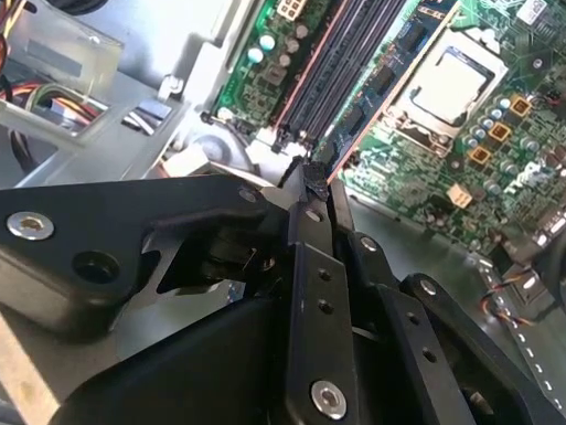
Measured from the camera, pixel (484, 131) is 27.2 centimeters away.
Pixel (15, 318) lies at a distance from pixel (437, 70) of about 24.7 centimeters.
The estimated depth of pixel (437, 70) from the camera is 25.2 centimeters.
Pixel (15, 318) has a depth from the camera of 6.8 centimeters.
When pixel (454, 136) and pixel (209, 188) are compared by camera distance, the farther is pixel (454, 136).
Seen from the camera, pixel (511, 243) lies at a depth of 30.4 centimeters.
